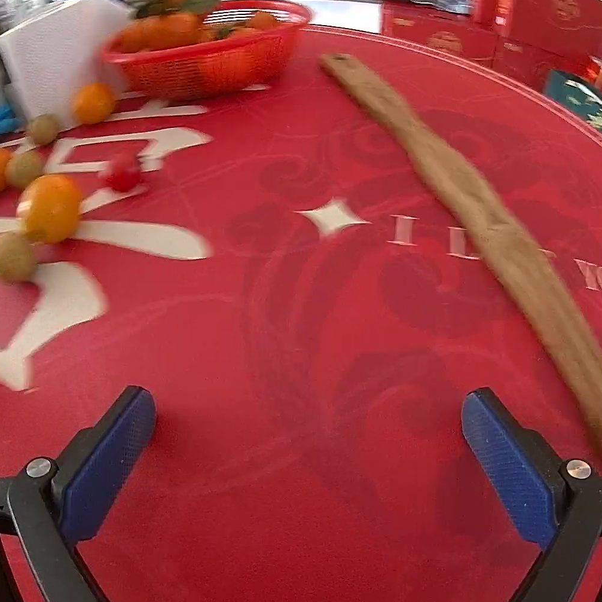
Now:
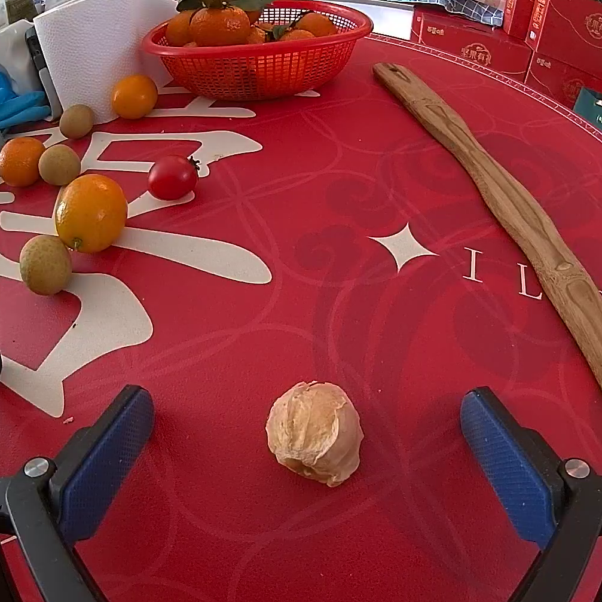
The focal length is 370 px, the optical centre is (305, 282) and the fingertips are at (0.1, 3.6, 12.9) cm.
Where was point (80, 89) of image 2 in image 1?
[44, 100]
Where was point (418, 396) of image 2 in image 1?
[340, 353]
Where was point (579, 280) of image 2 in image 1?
[515, 238]
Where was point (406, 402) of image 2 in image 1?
[327, 359]
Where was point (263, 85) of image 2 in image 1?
[209, 82]
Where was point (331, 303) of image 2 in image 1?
[259, 271]
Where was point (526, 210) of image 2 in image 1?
[459, 176]
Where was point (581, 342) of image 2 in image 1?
[518, 298]
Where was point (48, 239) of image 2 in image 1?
[13, 235]
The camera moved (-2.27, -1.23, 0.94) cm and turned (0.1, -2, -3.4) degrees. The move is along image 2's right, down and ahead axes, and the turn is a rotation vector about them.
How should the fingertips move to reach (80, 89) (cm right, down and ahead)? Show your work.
In image 1: (44, 100)
Lens distortion: too large to triangulate
Estimated depth ≈ 20.1 cm
Right of the camera ≈ -16.1 cm
Down from the camera ≈ -13.7 cm
Offset = (right, down, depth) − fingertips = (-16.1, -13.7, 20.1) − (0.1, 3.6, 12.9) = (-16.2, -17.3, 7.2) cm
Is that point where the fingertips would close? no
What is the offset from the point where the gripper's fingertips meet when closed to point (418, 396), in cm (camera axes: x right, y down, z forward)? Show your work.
In image 1: (340, 353)
Lens distortion: too large to triangulate
Estimated depth ≈ 11.3 cm
Right of the camera ≈ 3.7 cm
Down from the camera ≈ 3.7 cm
Offset = (right, down, depth) − fingertips = (3.7, 3.7, 11.3) − (0.1, 3.6, 12.9) = (3.6, 0.1, -1.6) cm
Is that point where the fingertips would close? maybe
